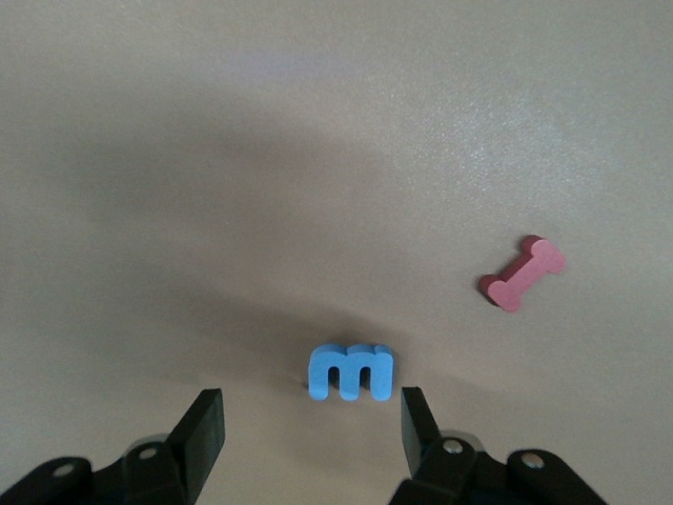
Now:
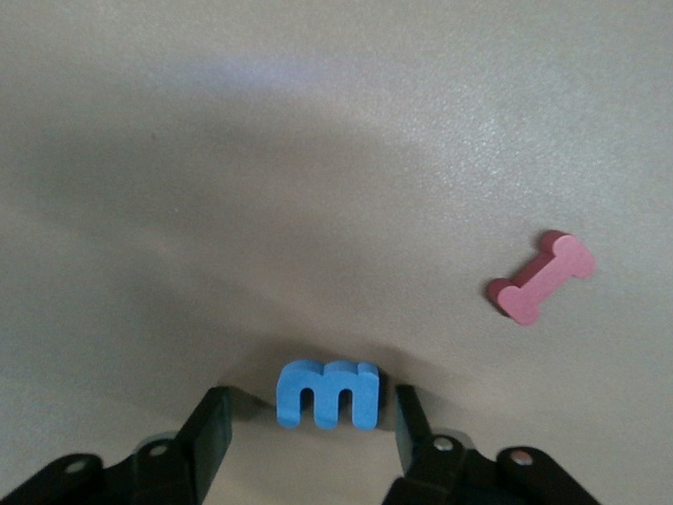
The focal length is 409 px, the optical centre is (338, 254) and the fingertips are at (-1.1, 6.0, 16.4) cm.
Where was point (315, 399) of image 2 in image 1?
[340, 375]
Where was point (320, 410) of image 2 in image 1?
[344, 385]
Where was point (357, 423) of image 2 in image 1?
[374, 395]
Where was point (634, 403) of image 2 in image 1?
[602, 375]
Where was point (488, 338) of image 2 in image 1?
[481, 323]
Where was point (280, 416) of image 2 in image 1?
[311, 389]
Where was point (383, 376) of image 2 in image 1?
[395, 355]
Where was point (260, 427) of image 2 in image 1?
[292, 399]
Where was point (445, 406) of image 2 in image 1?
[447, 382]
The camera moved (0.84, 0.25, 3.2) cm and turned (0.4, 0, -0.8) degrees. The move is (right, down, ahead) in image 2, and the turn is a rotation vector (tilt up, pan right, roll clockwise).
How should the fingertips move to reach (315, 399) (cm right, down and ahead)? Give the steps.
Match in image 1: (340, 375)
Lens distortion: small
Without the rotation = (340, 375) rotated by (-0.4, 0, 0.8) degrees = (338, 378)
Disparity in x = 338 - 315 = 23 px
Pixels from centre = 338 - 338 = 0 px
Depth = (focal length · move right - pixels from centre · move ahead) / disparity = (409 · 0.84 - 0 · 3.2) / 23 = (343.56 - 0) / 23 = 343.56 / 23 = 14.9 cm
Right of the camera = (x - centre x) · depth / focal length = (315 - 338) · 14.9 / 409 = -0.8 cm
Down from the camera = (y - centre y) · depth / focal length = (399 - 254) · 14.9 / 409 = 5.3 cm
Offset = (right, down, depth) - fingertips = (-0.8, 5.3, 14.9) - (-1.1, 6.0, 16.4) = (0.3, -0.7, -1.5) cm
Would closing now pinch that exact spot? yes
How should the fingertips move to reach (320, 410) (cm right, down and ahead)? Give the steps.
Match in image 1: (344, 385)
Lens distortion: small
Without the rotation = (344, 385) rotated by (-0.4, 0, 0.8) degrees = (342, 388)
Disparity in x = 342 - 320 = 22 px
Pixels from centre = 342 - 338 = 4 px
Depth = (focal length · move right - pixels from centre · move ahead) / disparity = (409 · 0.84 - 4 · 3.2) / 22 = (343.56 - 12.8) / 22 = 330.76 / 22 = 15.0 cm
Right of the camera = (x - centre x) · depth / focal length = (320 - 338) · 15.0 / 409 = -0.7 cm
Down from the camera = (y - centre y) · depth / focal length = (410 - 254) · 15.0 / 409 = 5.7 cm
Offset = (right, down, depth) - fingertips = (-0.7, 5.7, 15.0) - (-1.1, 6.0, 16.4) = (0.4, -0.3, -1.4) cm
Would closing now pinch that exact spot? yes
